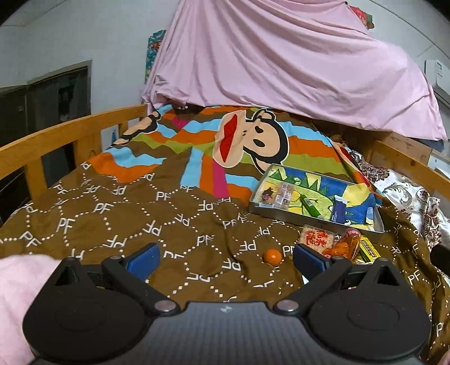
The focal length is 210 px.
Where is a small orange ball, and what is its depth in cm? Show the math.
Pixel: (272, 255)
Opposite edges: (263, 252), (281, 261)
Apparent span = sqrt((281 - 263)^2 + (261 - 252)^2) = 20 px
True span ≈ 3.6 cm
Distance from the camera = focal length * true span / apparent span = 210 * 3.6 / 20 = 37.8 cm
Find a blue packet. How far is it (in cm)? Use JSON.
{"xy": [339, 210], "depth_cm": 51.4}
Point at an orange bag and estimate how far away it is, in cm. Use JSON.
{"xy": [344, 247], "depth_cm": 35.8}
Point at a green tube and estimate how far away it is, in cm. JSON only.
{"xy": [309, 205], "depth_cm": 52.0}
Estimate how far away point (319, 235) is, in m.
0.405
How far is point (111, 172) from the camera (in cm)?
47.0
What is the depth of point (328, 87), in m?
0.755
